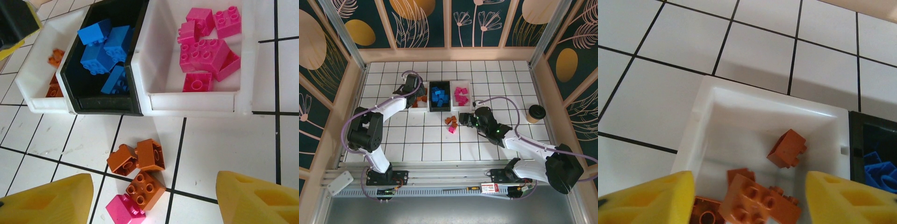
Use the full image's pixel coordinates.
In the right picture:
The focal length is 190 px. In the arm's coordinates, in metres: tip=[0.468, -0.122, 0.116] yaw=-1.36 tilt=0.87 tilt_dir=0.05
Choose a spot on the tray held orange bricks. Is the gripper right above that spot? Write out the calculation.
Tray held orange bricks: pixel (787, 148)
Going straight down, the gripper lands at: (733, 184)
Offset right in the image ≈ 0.051 m
Offset up in the image ≈ 0.032 m
Image right, in the arm's axes = (cos(yaw), sin(yaw)) = (cos(-1.36), sin(-1.36)) = (0.209, -0.978)
Image up, in the arm's axes = (-sin(yaw), cos(yaw)) = (0.978, 0.209)
Move = offset right * image right + offset up * image up = 0.051 * (0.209, -0.978) + 0.032 * (0.978, 0.209) = (0.042, -0.043) m
Target = tip + move = (0.468, -0.122) + (0.042, -0.043) = (0.510, -0.165) m
Distance to move = sqrt(0.042^2 + (-0.043)^2) = 0.060 m
Lined up (within 0.02 m)? 0.060 >= 0.02, so no
